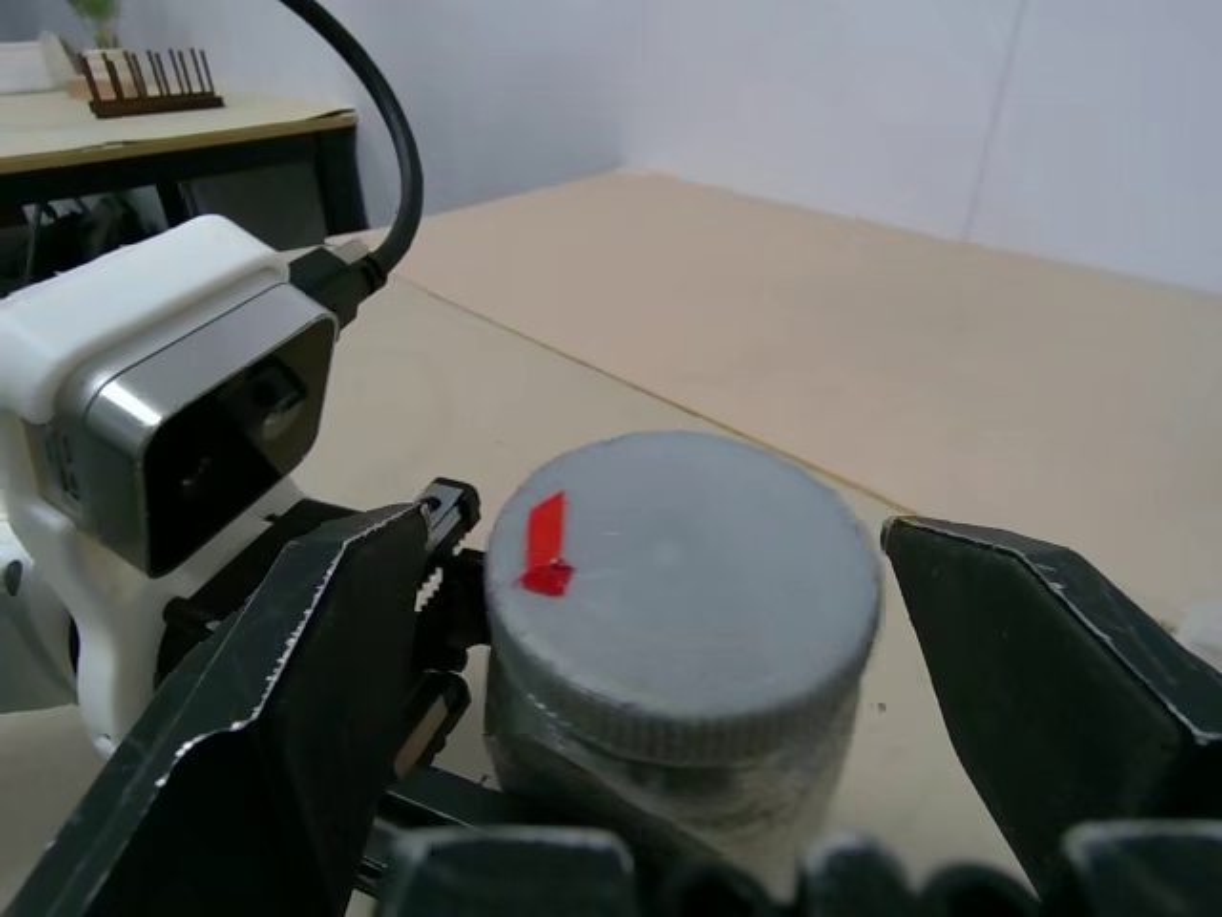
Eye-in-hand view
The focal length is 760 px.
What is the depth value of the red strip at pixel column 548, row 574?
I'd estimate 94 millimeters.

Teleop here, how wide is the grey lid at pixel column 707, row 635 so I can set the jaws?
About 47 millimeters, judging by the image.

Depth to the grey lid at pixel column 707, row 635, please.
87 millimeters or so.

